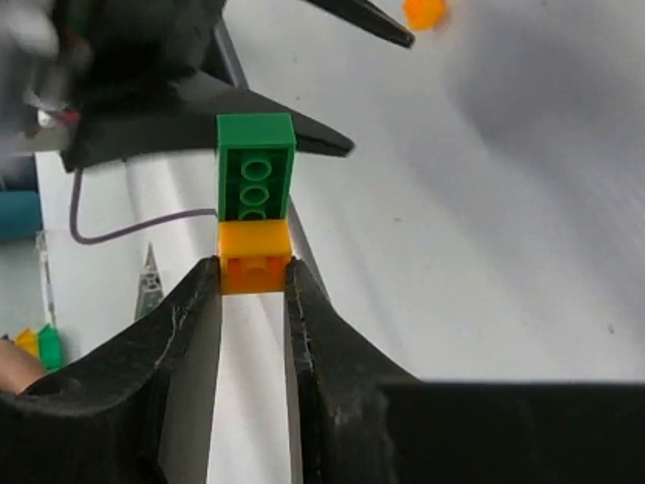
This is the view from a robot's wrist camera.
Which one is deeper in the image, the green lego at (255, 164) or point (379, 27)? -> Point (379, 27)
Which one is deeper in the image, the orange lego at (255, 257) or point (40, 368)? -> Point (40, 368)
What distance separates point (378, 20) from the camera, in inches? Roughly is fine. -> 9 in
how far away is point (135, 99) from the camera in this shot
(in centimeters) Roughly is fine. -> 21 cm
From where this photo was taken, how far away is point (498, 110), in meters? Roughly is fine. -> 0.26 m
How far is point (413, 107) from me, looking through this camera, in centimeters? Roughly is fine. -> 32 cm
